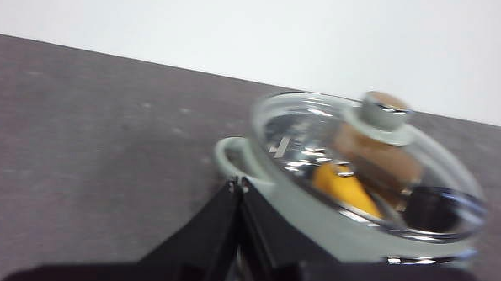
Among the steamer and the corn, the end effector's fingertips are closer to the steamer.
To line the gripper up with the lid, it needs to move 0.14 metres to the right.
